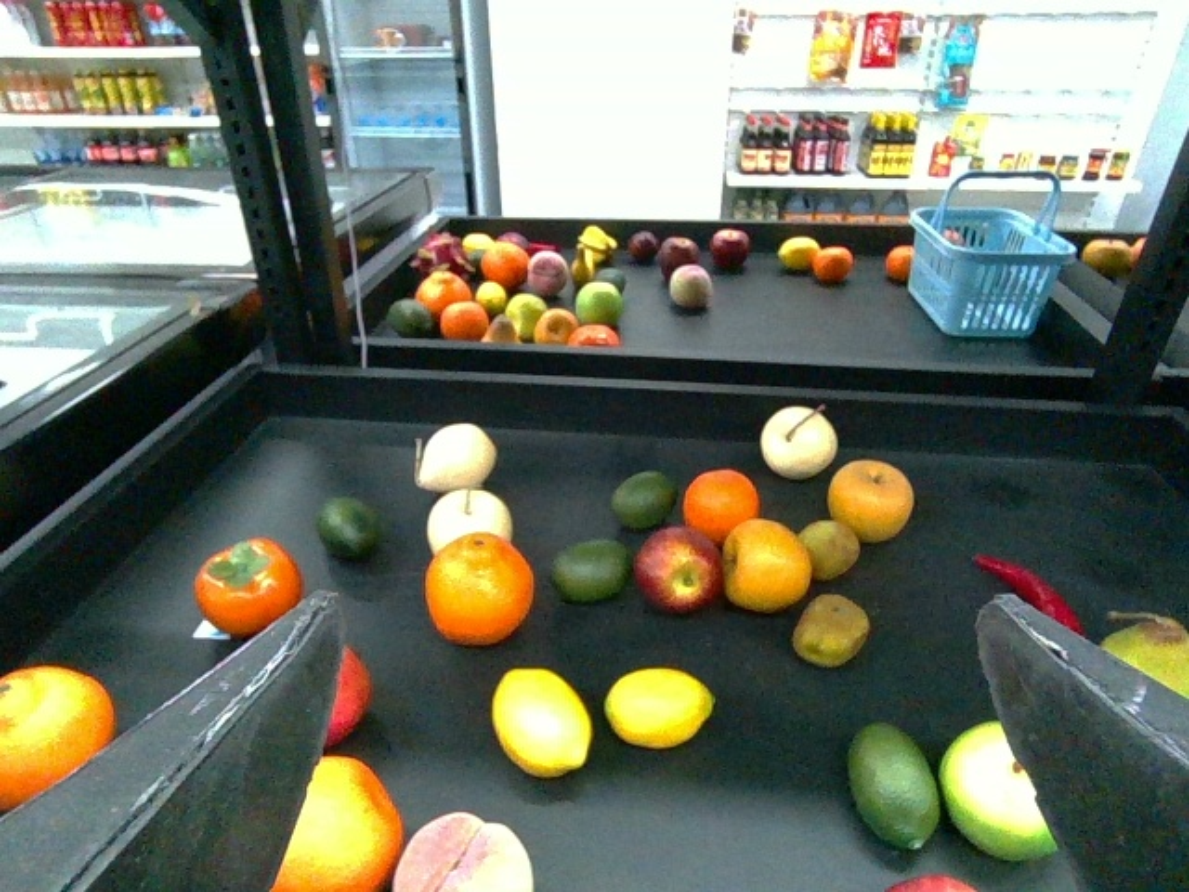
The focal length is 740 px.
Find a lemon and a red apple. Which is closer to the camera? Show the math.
Lemon: pixel (660, 707), depth ≈ 55.8 cm
Red apple: pixel (679, 569), depth ≈ 66.9 cm
Comparison: 55.8 < 66.9
Closer: lemon
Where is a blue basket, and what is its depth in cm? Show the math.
Pixel: (985, 272)
Edges: (914, 255), (1074, 255)
Size in pixels = 1074 - 914 = 160 px
Physical size ≈ 30.3 cm
Distance = focal length × physical size / size in pixels = 740 × 30.3 / 160 = 140.1 cm
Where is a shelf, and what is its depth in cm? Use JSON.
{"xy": [783, 818], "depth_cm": 52.5}
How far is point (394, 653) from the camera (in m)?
0.66
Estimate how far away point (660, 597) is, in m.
0.68
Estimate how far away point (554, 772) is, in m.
0.53
